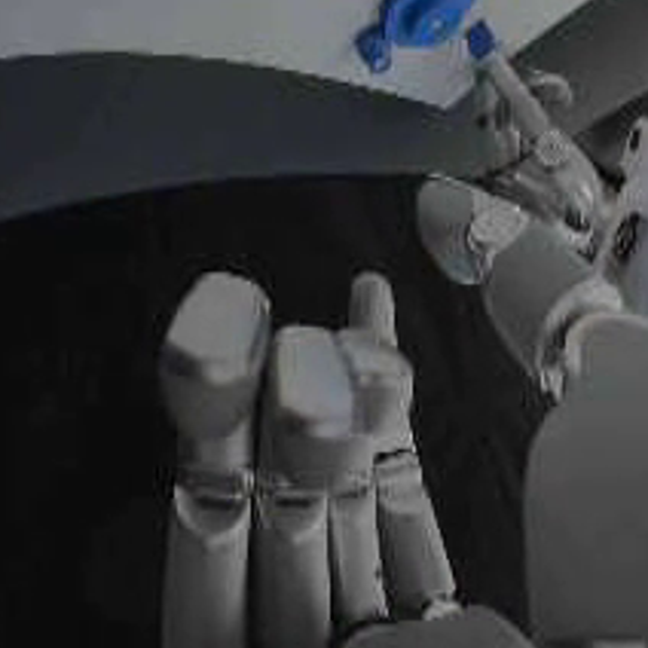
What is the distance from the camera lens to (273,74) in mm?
261

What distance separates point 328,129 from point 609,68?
0.390 metres

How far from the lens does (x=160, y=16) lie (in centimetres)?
18.1

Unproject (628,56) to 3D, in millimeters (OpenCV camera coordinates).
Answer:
(367, -298, 395)

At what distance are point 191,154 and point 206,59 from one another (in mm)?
81

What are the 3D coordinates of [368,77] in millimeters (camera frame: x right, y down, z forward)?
(26, -151, 299)

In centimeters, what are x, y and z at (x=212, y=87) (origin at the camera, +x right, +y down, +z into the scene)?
(-7.5, -11.6, 24.7)

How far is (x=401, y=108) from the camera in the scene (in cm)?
37.2

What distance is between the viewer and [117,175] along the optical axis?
0.898ft

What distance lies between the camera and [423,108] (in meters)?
0.387

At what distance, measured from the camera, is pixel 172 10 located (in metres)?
0.181

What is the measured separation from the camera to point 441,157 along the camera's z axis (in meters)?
0.541

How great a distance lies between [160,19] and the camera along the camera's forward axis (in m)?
0.183

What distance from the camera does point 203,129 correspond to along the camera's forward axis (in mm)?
279
